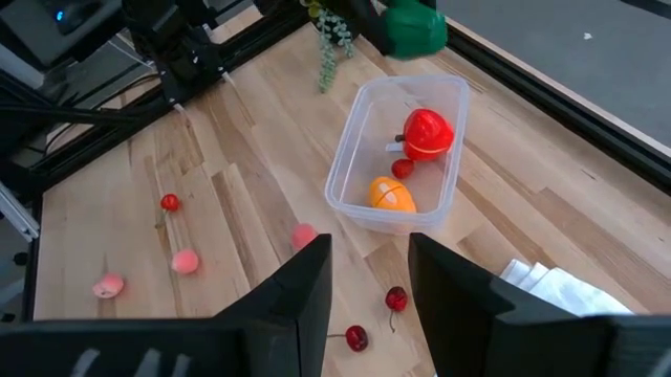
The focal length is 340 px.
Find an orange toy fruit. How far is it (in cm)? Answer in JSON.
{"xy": [390, 197], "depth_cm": 36.5}
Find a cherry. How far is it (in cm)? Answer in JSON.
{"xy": [396, 296], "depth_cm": 33.5}
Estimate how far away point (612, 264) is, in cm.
30.5
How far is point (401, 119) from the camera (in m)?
0.46
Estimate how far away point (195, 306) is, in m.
0.41
